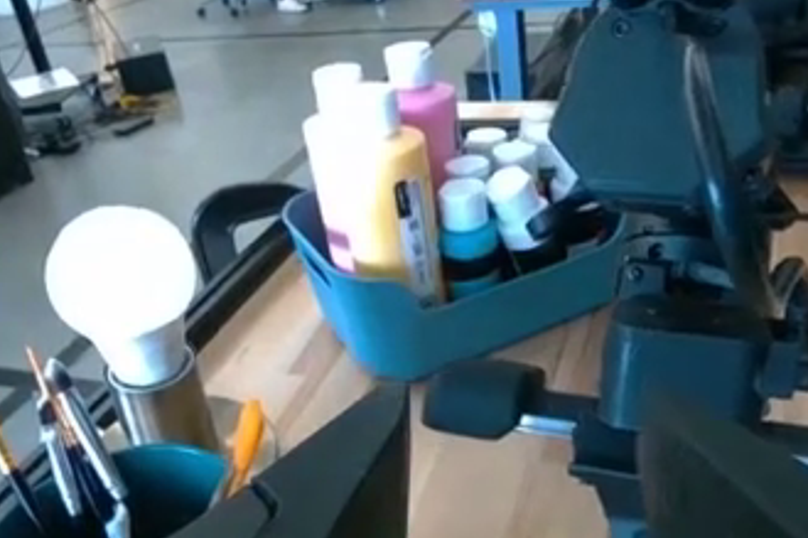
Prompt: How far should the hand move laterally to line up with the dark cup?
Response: left by 108 mm

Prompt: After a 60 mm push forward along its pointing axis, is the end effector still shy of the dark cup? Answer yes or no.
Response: yes

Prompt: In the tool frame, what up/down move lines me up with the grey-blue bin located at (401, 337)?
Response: down by 114 mm

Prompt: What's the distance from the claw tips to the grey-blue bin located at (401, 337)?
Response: 330 mm

